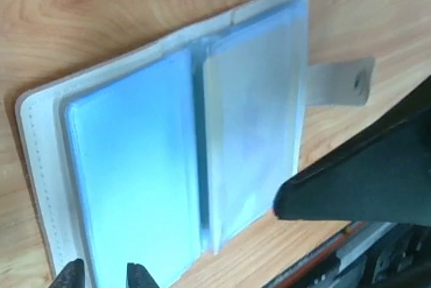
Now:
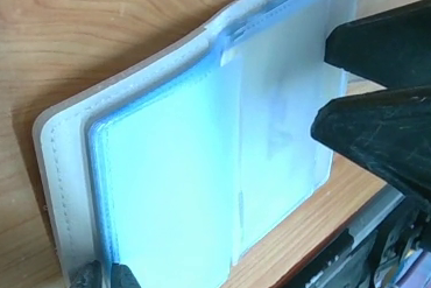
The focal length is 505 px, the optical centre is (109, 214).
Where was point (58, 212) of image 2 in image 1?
[38, 181]
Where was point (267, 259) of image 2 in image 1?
[245, 264]
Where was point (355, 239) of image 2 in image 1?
[343, 262]
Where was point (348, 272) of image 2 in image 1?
out of view
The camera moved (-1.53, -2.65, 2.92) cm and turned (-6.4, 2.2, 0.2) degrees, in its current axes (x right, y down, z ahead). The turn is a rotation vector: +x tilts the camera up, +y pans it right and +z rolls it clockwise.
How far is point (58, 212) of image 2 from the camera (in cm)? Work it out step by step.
In image 1: (38, 181)
Lens distortion: small
With the camera's turn undone = (38, 181) rotated by (6.4, -2.2, -0.2) degrees = (17, 124)
Shift in y = 124 - 212 = -88 px
Pixels from centre = 124 - 214 = -90 px
Depth = (focal length * move down - pixels from centre * move ahead) / shift = (505 * (-2.65) - (-90) * 2.92) / (-88) = (-1338.25 - (-262.8)) / (-88) = -1075.45 / (-88) = 12.2 cm
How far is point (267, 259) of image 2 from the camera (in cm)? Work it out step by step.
In image 1: (245, 264)
Lens distortion: small
With the camera's turn undone = (245, 264) rotated by (6.4, -2.2, -0.2) degrees = (224, 207)
Shift in y = 207 - 259 = -52 px
Pixels from centre = 207 - 214 = -7 px
Depth = (focal length * move down - pixels from centre * move ahead) / shift = (505 * (-2.65) - (-7) * 2.92) / (-52) = (-1338.25 - (-20.44)) / (-52) = -1317.81 / (-52) = 25.3 cm
